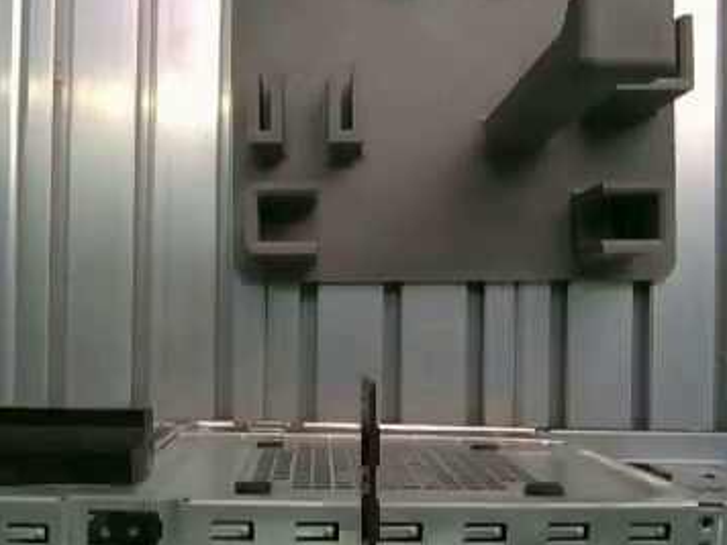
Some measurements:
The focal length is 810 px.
- the computer case seen at (632, 486) depth value: 9 inches
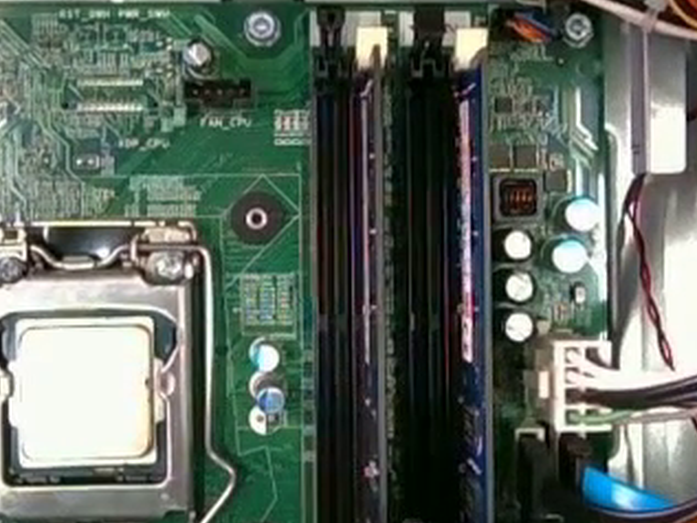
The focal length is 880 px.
- the processor socket seen at (80, 392) depth value: 8 inches
